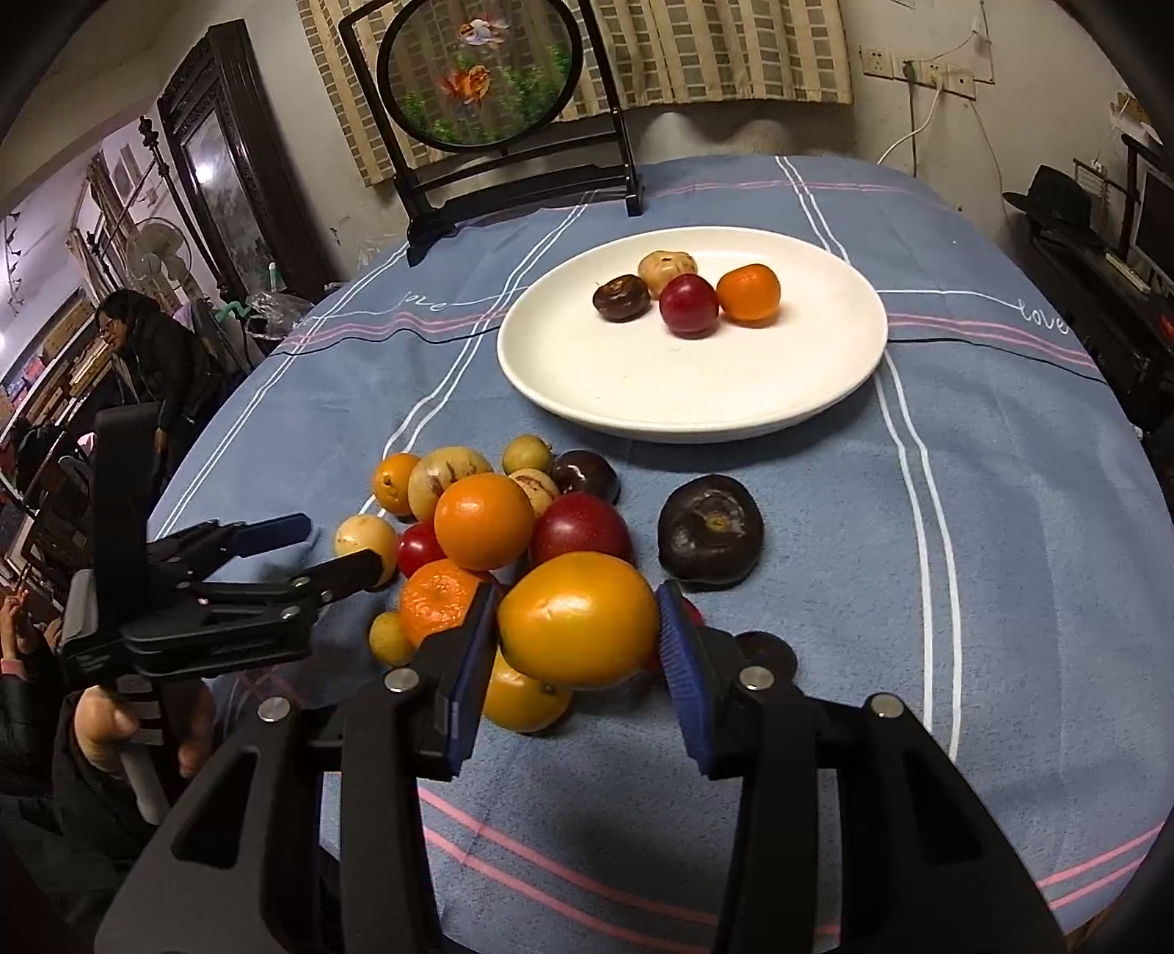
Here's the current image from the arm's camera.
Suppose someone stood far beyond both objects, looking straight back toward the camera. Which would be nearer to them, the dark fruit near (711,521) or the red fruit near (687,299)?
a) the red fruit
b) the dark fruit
a
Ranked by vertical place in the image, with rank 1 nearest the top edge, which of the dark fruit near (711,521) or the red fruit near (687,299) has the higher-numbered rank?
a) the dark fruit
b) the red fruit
a
